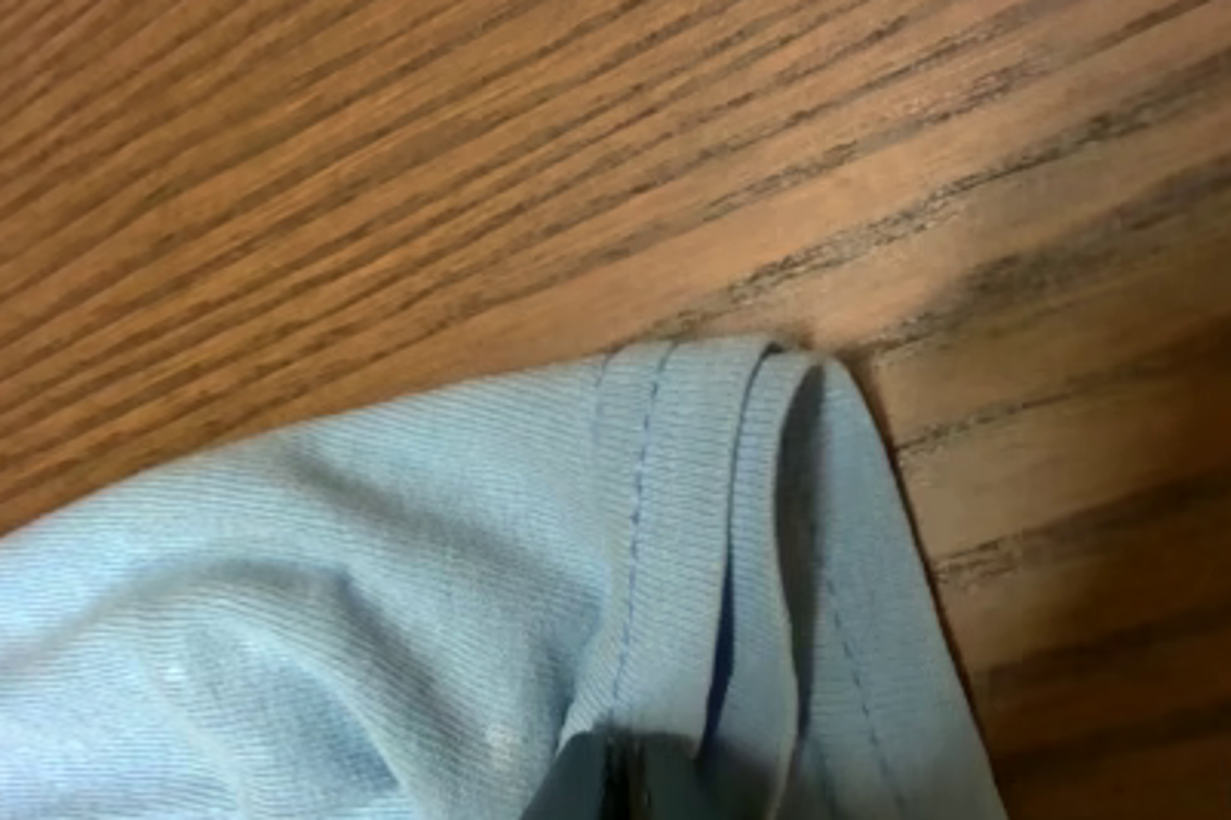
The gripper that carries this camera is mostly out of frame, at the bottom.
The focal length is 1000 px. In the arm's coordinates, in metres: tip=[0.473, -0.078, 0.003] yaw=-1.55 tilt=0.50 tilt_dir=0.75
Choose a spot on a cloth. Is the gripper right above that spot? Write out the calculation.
Cloth: at (155, 750)
Going straight down, the gripper lands at: (652, 748)
Error right in the image ~ -0.063 m
Error up in the image ~ -0.009 m
Image right, in the arm's axes = (cos(yaw), sin(yaw)) = (cos(-1.55), sin(-1.55)) = (0.021, -1.000)
Image up, in the arm's axes = (-sin(yaw), cos(yaw)) = (1.000, 0.021)
Move = error right * image right + error up * image up = -0.063 * (0.021, -1.000) + (-0.009) * (1.000, 0.021) = (-0.010, 0.063) m
Goal = tip + move = (0.473, -0.078) + (-0.010, 0.063) = (0.463, -0.015) m
Length of the move = sqrt((-0.010)**2 + 0.063**2) = 0.064 m
Lined up (within 0.02 m)? 0.064 >= 0.02, so no
